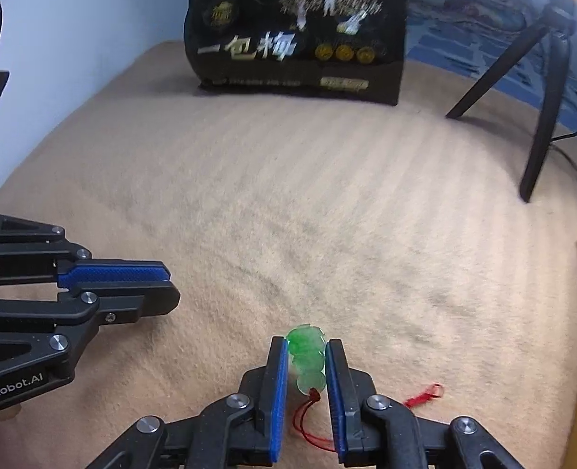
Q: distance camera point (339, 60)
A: Close to 24.5 centimeters.
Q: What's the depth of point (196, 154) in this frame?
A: Around 24.1 centimeters.
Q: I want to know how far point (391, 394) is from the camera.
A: 11.7 centimeters or so.
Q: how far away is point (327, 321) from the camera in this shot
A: Maybe 14.4 centimeters.
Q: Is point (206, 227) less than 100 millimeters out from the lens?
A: nope
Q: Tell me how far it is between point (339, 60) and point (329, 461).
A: About 30.9 centimeters, straight-line.
